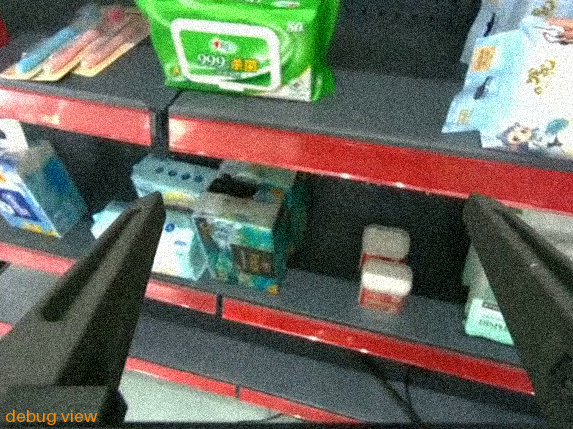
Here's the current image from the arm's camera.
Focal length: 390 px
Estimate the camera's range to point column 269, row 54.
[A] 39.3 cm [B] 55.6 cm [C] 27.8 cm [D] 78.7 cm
A
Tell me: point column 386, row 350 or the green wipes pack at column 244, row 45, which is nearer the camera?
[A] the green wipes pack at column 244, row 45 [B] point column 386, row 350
A
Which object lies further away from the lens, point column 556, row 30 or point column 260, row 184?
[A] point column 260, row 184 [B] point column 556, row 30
A
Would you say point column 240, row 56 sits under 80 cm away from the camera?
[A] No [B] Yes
B
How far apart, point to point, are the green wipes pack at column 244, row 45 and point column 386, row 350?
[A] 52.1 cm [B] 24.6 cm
A
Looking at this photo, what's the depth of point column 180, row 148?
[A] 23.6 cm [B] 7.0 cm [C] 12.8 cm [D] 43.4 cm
D
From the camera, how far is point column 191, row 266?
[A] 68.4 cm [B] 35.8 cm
A
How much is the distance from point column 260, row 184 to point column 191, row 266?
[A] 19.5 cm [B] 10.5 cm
A
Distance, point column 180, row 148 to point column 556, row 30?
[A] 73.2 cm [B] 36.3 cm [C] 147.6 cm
B
